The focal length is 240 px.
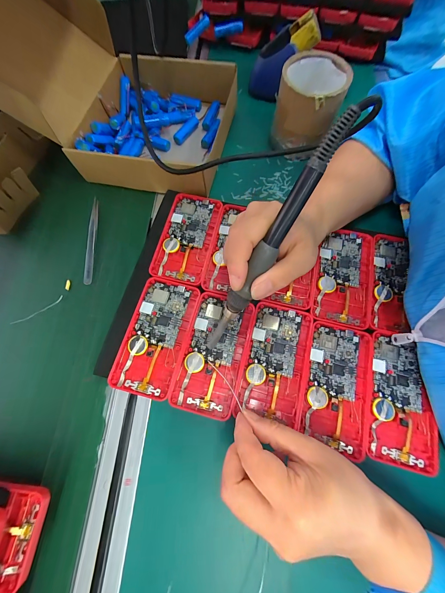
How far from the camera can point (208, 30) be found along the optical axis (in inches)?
17.71

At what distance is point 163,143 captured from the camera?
1.195 ft

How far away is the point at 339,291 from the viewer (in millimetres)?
272

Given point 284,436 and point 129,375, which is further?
point 129,375

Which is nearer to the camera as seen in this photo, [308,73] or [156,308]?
[156,308]

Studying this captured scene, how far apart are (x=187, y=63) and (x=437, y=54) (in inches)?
32.33

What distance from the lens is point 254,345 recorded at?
25.5 centimetres

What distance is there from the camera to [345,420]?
0.766 ft

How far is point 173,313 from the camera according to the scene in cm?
26.5

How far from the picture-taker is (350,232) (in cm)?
29.8

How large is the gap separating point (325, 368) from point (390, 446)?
0.086 metres

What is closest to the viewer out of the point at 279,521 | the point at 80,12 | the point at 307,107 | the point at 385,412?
the point at 279,521

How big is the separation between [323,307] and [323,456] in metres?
0.149

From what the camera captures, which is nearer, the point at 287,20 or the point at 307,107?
the point at 307,107

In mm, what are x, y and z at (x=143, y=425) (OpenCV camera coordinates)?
(-82, 133, 251)

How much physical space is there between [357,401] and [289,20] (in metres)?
0.603

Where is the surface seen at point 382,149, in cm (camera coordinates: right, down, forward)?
(17.1, -15.7, 25.9)

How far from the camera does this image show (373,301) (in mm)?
272

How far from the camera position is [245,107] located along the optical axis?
16.42 inches

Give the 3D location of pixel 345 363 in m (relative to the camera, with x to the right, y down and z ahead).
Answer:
(0.126, 0.068, 0.249)

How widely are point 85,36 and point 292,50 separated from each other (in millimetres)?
310

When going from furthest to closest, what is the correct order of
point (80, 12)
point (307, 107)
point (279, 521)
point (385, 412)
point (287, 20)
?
point (287, 20) > point (80, 12) > point (307, 107) > point (385, 412) > point (279, 521)

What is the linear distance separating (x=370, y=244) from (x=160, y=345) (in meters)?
0.274
